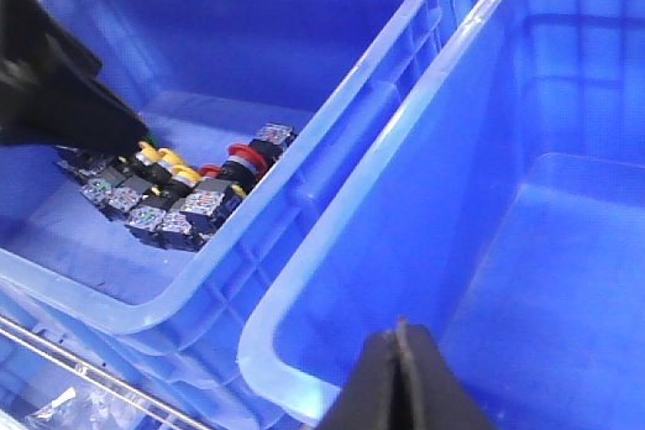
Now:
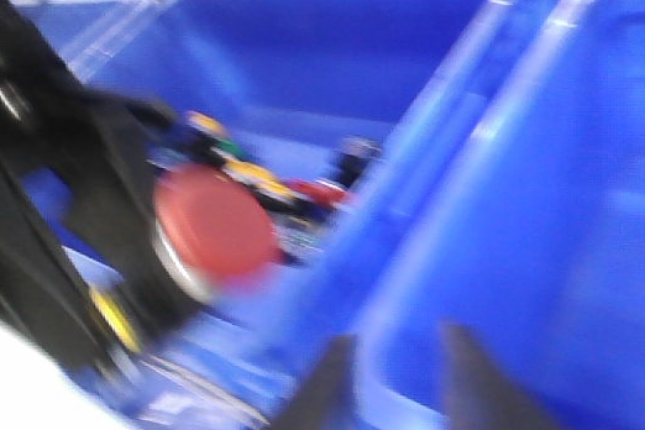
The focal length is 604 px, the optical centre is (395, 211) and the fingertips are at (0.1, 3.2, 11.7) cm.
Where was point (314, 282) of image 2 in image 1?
[214, 262]
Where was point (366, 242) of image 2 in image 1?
[273, 225]
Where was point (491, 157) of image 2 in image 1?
[402, 146]
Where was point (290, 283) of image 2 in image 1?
[189, 263]
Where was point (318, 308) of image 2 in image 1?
[217, 287]
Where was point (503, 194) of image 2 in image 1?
[413, 183]
